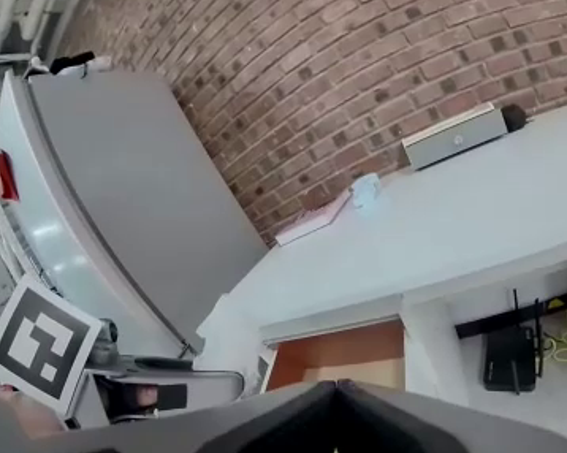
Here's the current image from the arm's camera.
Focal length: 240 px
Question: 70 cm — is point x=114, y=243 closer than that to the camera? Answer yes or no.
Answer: Yes

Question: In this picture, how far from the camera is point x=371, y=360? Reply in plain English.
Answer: The camera is 39.3 cm from point x=371, y=360.

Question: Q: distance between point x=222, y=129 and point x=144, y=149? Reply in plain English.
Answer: Around 31.4 cm, point to point.

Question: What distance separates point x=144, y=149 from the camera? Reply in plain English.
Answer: Looks like 69.0 cm.

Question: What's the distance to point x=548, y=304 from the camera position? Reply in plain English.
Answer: Depth: 52.8 cm.

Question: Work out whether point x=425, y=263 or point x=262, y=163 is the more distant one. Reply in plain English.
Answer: Point x=262, y=163, it's more distant.

